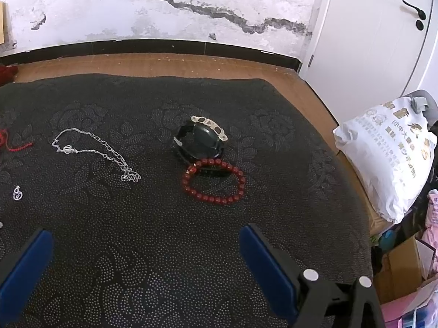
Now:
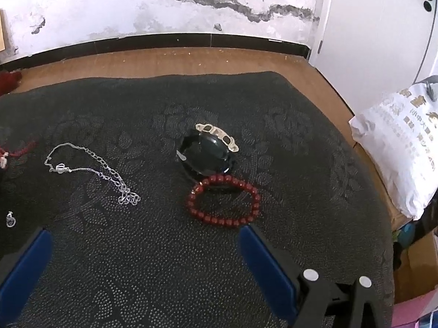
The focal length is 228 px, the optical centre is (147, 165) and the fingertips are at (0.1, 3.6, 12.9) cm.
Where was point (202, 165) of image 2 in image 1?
[195, 151]
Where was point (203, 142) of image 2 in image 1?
[196, 133]
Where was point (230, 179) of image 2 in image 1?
[219, 162]
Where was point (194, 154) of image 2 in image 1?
[188, 143]
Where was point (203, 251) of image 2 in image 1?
[195, 223]
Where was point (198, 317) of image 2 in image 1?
[192, 282]
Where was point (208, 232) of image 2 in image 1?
[200, 208]
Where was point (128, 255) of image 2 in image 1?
[129, 224]
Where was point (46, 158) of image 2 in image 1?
[53, 140]
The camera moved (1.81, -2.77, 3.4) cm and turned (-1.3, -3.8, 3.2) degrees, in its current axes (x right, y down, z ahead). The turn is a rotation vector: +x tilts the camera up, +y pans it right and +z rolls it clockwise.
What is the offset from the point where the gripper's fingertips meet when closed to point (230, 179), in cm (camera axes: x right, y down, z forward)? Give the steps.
Same point in image 1: (219, 162)
Lens distortion: small
Corrected for the turn = (219, 162) rotated by (1.3, 3.8, -3.2) degrees = (236, 152)
Shift in y = 152 - 179 = -27 px
Pixels from centre = 152 - 165 = -13 px
Depth = (focal length * move down - pixels from centre * move ahead) / shift = (228 * (-2.77) - (-13) * 3.4) / (-27) = (-631.56 - (-44.2)) / (-27) = -587.36 / (-27) = 21.8 cm
Right of the camera ~ 8.4 cm
Down from the camera ~ 1.4 cm
Offset = (right, down, depth) - fingertips = (8.4, 1.4, 21.8) - (0.1, 3.6, 12.9) = (8.3, -2.2, 8.9) cm
Would closing now pinch that exact spot? no
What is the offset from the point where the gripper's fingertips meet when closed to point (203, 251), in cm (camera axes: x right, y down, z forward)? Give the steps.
Same point in image 1: (195, 223)
Lens distortion: too large to triangulate
Depth by eye ~ 20.1 cm
Right of the camera ~ 5.3 cm
Down from the camera ~ 8.2 cm
Offset = (right, down, depth) - fingertips = (5.3, 8.2, 20.1) - (0.1, 3.6, 12.9) = (5.2, 4.6, 7.2) cm
Would closing now pinch that exact spot? no
